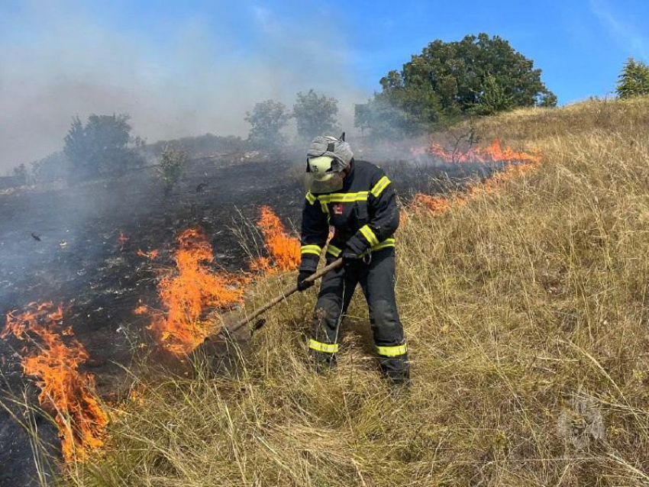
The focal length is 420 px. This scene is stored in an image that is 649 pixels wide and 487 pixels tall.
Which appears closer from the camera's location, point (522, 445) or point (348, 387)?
point (522, 445)

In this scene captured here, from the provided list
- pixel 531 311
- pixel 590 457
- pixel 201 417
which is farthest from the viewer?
pixel 531 311

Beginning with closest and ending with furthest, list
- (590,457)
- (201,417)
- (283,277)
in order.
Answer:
1. (590,457)
2. (201,417)
3. (283,277)

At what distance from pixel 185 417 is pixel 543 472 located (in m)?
2.26

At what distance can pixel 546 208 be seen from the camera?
5.66 m

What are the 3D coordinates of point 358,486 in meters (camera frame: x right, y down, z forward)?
(0.19, 1.34, 2.34)

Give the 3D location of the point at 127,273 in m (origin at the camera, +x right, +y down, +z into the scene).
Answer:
(-2.88, 0.44, 6.20)

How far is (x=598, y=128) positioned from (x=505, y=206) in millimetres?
8680

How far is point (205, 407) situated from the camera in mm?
2947

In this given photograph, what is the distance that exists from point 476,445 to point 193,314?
3.59m

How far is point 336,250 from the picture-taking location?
3.67 m

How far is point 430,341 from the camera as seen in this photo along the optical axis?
364 cm

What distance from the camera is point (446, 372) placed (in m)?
3.15

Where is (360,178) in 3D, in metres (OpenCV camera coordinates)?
(0.29, -0.52, 3.40)

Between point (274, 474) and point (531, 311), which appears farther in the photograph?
point (531, 311)

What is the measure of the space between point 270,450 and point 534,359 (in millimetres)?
1816

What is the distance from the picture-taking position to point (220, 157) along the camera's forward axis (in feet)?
53.9

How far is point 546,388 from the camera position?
263 centimetres

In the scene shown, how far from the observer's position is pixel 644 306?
3242 mm

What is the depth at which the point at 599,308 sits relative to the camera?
3.21 m

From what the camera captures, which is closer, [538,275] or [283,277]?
[538,275]

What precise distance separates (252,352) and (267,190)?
6860 mm

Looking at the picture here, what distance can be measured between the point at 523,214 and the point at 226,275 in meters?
4.03
